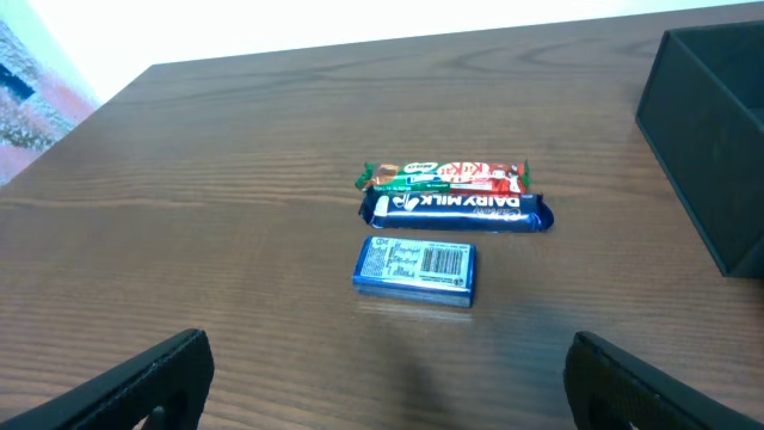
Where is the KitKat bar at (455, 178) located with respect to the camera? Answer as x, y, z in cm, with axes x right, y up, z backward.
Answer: (5.6, 2.9, -31.0)
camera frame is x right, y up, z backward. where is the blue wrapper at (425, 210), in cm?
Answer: (3.0, 0.3, -29.4)
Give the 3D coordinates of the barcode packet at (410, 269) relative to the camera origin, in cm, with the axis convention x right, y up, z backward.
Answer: (1.6, -3.5, -25.0)
